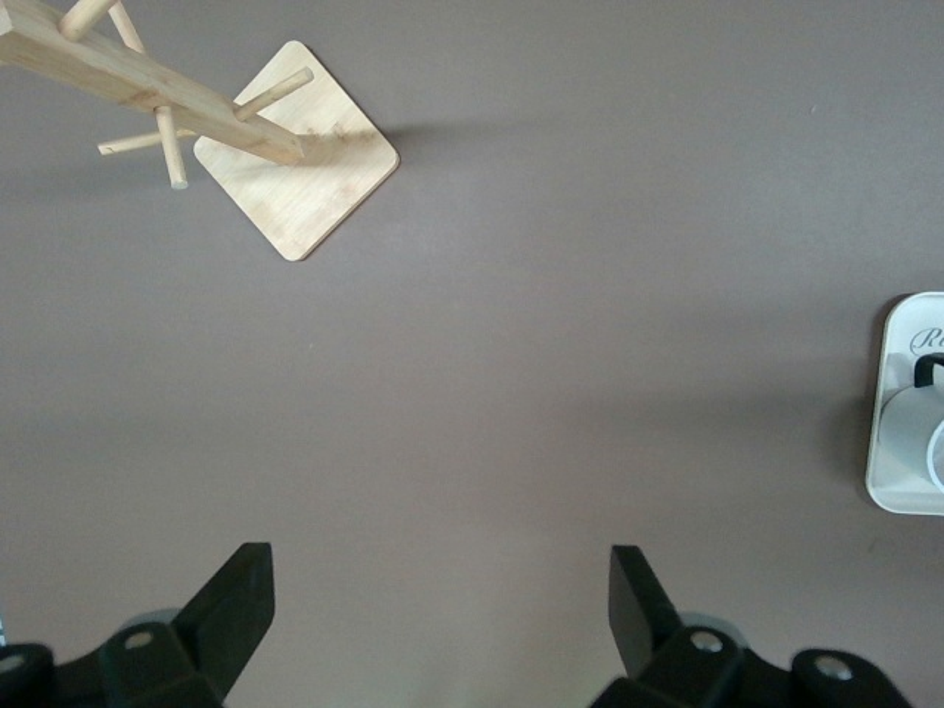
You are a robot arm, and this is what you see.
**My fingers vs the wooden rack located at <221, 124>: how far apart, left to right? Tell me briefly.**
Close to 18.3 cm left.

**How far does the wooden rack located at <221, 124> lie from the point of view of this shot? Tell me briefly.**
Estimated at 43.0 cm.

